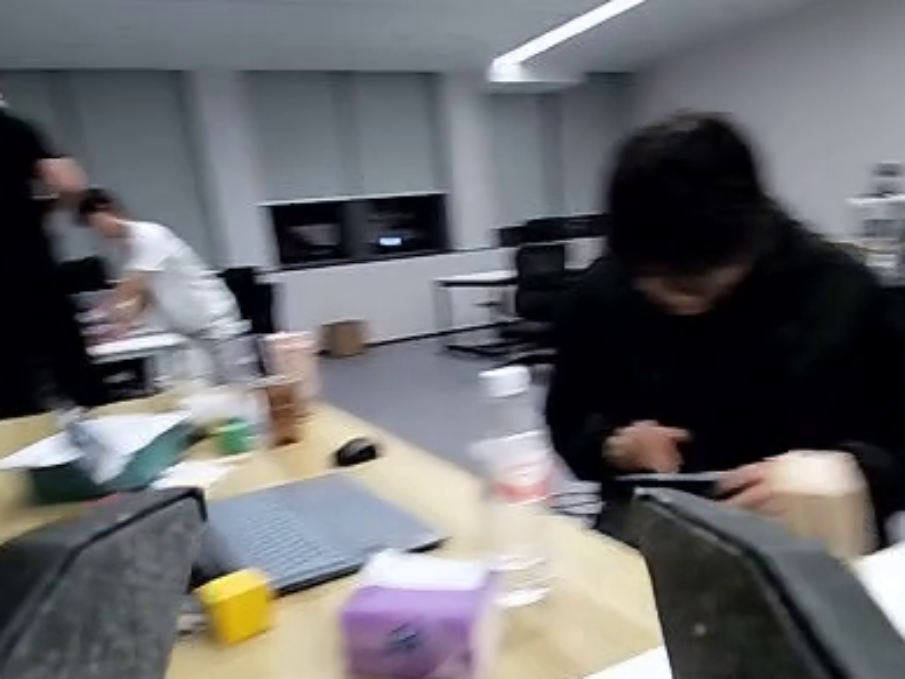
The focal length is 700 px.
Does the yellow block at [234, 598] measure wider than 8.2 centimetres across?
=> No.
